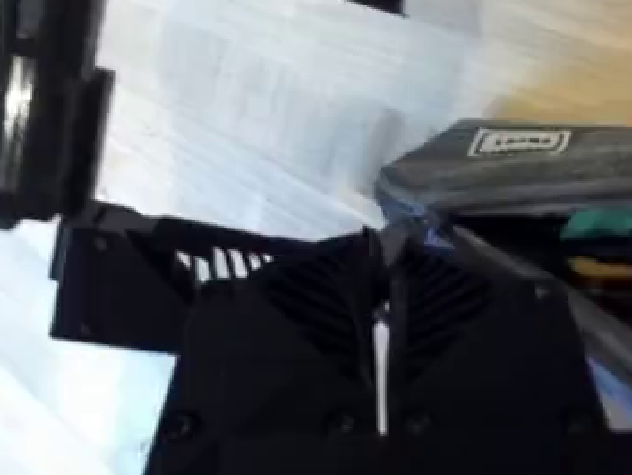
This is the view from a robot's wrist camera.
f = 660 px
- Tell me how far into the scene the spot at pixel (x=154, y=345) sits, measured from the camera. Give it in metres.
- Depth: 0.229 m.
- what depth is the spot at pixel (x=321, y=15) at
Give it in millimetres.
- Its depth is about 354 mm.
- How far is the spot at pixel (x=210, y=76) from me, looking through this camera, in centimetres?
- Roughly 39.7 cm from the viewpoint.
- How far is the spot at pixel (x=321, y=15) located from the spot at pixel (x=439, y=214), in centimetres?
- Roughly 17.7 cm.
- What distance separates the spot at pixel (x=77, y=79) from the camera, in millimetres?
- Roughly 204 mm.
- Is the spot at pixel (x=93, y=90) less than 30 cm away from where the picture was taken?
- yes
